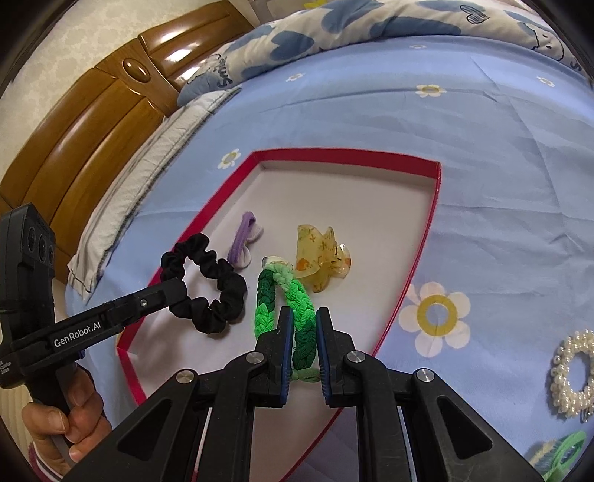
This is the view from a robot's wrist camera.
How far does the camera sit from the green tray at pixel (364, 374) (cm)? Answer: Green tray not found.
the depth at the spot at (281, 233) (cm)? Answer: 19.8 centimetres.
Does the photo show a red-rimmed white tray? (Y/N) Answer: Y.
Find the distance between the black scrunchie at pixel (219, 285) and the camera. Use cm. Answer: 17.6 centimetres.
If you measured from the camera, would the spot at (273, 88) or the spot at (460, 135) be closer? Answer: The spot at (460, 135).
